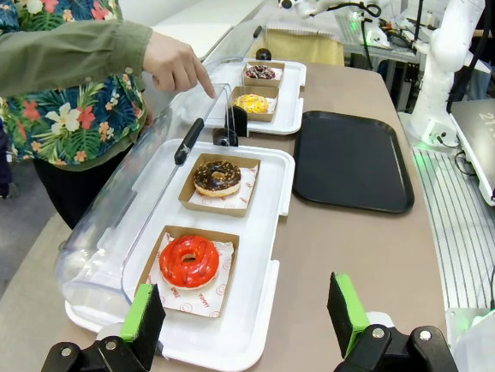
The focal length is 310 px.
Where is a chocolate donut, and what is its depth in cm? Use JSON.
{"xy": [217, 178], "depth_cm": 59.8}
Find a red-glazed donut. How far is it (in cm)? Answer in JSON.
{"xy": [189, 261], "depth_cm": 48.2}
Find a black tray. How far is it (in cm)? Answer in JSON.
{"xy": [349, 161], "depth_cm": 65.7}
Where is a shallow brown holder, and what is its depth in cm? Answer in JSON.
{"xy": [242, 162], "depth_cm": 64.3}
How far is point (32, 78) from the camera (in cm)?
38.9
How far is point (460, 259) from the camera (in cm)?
59.4
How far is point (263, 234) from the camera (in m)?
0.527
